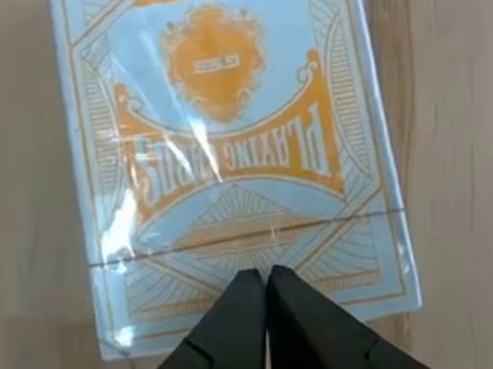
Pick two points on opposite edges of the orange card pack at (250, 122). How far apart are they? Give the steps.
Physical size: about 5.9 cm
Opposite edges: (70, 153), (380, 101)
Size in the image = sqrt((380 - 70)^2 + (153 - 101)^2) = 314 px
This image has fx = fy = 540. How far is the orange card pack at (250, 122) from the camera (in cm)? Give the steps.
Depth = focal length * physical size / size in the image = 540 * 5.9 / 314 = 10.1 cm
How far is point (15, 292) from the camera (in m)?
0.113
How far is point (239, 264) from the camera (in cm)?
10.1
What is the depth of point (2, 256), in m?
0.113
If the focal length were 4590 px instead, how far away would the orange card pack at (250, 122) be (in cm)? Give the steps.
Depth = focal length * physical size / size in the image = 4590 * 5.9 / 314 = 86.2 cm
